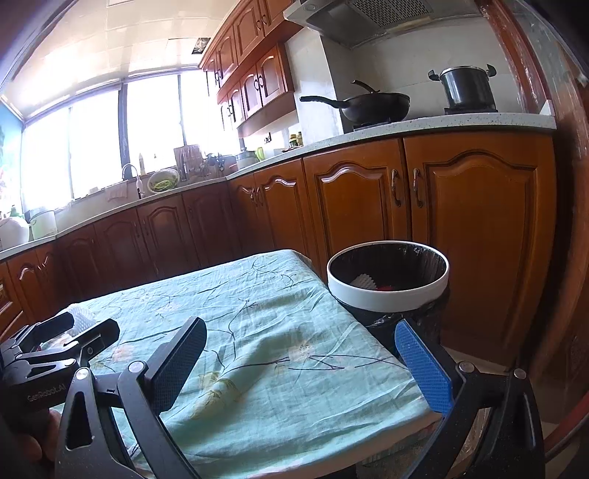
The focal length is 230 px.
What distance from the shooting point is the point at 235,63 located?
4.123ft

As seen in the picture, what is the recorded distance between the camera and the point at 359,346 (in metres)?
0.220

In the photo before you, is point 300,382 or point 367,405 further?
point 300,382

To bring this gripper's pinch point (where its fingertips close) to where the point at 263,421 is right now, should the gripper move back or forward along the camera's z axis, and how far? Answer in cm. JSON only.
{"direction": "forward", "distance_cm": 2.1}

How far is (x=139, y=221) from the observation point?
124.4 cm

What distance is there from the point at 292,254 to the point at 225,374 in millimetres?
365

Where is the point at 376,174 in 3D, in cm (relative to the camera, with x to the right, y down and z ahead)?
(24.0, -24.6, 65.0)

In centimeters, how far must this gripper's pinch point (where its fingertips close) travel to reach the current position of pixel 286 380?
11.0

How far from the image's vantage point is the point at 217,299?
0.385 metres

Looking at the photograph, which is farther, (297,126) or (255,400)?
(297,126)

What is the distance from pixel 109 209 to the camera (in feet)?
4.673

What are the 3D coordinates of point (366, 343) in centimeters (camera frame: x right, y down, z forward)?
(7.2, 9.7, 22.3)

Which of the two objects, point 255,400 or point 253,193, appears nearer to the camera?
point 255,400

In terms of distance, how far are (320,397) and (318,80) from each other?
4.449 feet

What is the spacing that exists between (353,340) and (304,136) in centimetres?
129.2

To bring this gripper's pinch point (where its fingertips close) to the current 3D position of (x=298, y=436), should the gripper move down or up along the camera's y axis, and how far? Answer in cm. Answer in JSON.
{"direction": "down", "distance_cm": 10.4}

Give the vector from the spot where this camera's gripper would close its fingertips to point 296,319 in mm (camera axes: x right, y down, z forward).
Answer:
(-5, 50, 158)

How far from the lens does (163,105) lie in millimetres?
1667

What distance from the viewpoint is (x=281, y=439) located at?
131mm

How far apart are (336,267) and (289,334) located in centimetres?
16.8

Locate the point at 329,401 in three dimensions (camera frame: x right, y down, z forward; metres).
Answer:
(0.026, 0.127, 0.163)

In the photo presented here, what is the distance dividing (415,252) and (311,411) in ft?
1.109

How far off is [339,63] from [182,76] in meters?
1.903

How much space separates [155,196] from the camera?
1.287 metres

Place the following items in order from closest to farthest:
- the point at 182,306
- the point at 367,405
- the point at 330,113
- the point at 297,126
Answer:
the point at 367,405 → the point at 182,306 → the point at 330,113 → the point at 297,126

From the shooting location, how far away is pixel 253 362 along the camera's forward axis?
21.5cm

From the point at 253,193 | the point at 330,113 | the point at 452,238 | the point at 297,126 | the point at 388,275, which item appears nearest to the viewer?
the point at 388,275
